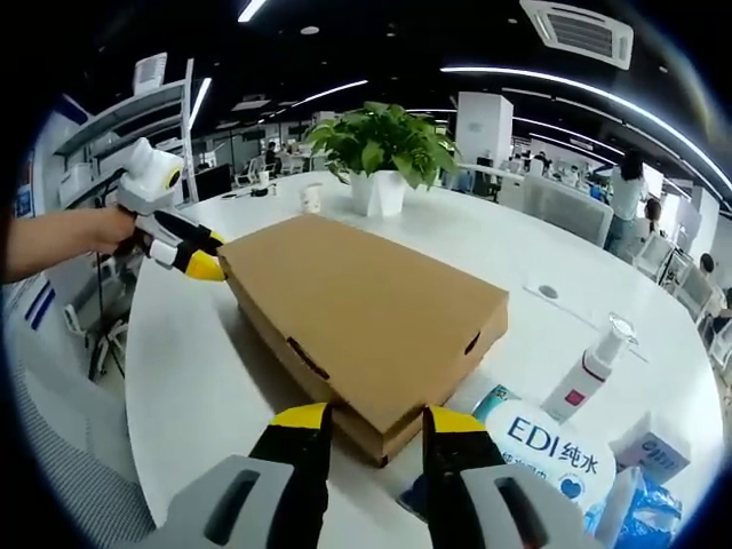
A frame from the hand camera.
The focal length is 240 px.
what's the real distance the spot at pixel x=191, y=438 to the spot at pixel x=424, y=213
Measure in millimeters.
712 mm
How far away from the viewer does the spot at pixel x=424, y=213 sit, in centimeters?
66.7 cm
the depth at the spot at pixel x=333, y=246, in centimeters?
22.4 cm
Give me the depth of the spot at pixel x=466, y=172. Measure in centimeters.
378.4 cm
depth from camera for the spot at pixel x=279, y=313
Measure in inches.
5.8 in
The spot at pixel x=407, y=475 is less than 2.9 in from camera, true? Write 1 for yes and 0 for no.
0
